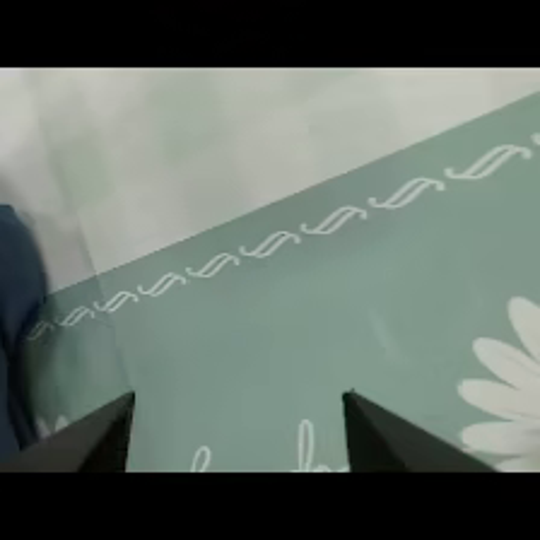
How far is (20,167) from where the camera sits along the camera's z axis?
0.365 meters

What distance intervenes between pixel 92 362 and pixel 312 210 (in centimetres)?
17.5

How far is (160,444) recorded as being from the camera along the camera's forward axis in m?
0.339

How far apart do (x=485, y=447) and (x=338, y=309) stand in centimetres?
9.1

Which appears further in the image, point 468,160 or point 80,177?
point 80,177

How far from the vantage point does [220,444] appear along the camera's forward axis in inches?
12.53

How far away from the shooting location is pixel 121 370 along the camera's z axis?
34.7 centimetres

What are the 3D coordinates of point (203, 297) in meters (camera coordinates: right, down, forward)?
(-0.018, -0.001, 0.314)

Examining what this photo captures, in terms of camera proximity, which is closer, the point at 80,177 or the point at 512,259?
the point at 512,259

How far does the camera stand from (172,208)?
31.7 cm

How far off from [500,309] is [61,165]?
26.6cm

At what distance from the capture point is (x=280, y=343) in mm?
295

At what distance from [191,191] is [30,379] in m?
0.182

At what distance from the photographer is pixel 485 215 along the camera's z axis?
0.800ft

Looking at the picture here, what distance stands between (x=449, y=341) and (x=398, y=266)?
42mm

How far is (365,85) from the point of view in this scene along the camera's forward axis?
0.858 ft

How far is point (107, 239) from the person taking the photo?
1.118 ft

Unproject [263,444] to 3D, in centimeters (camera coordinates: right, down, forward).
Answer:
(1.6, 8.0, 30.5)

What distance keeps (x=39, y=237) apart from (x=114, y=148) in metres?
0.083

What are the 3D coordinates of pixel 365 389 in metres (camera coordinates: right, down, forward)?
(0.065, 0.045, 0.276)

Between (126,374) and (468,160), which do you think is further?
(126,374)
